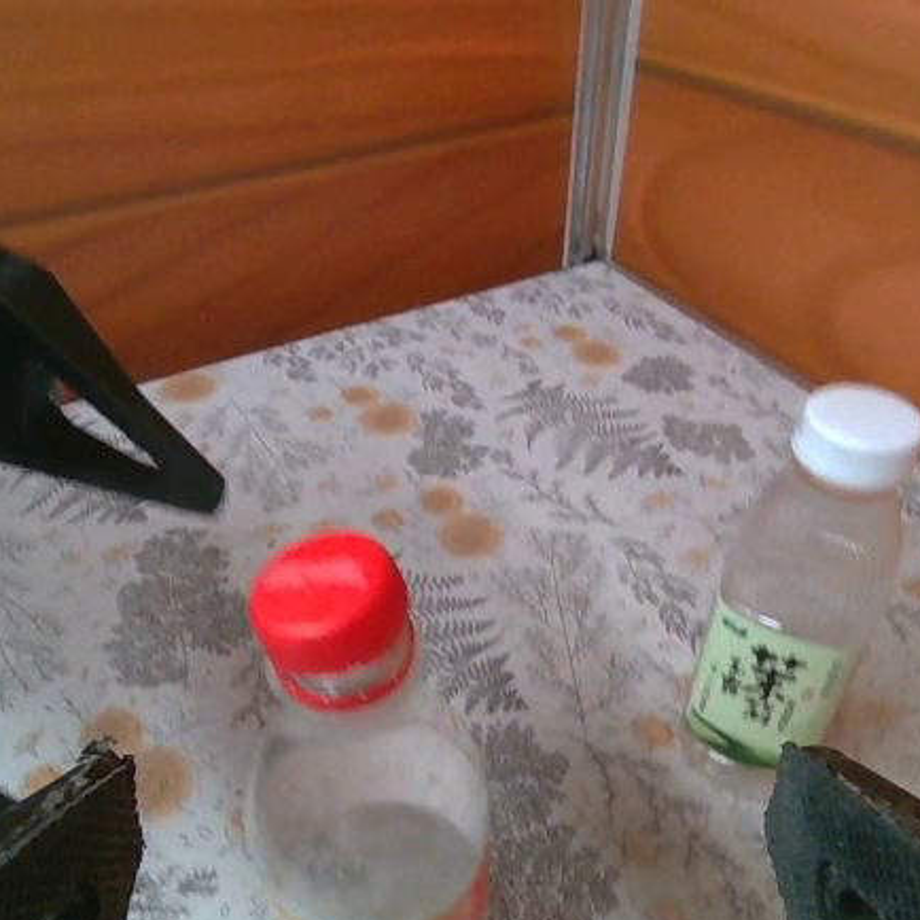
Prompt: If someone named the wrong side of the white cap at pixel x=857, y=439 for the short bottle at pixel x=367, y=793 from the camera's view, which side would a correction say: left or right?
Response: left

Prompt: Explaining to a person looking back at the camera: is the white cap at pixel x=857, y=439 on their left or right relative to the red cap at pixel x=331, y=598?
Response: left

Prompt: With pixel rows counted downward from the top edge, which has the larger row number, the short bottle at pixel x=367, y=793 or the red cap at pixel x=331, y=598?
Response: the short bottle

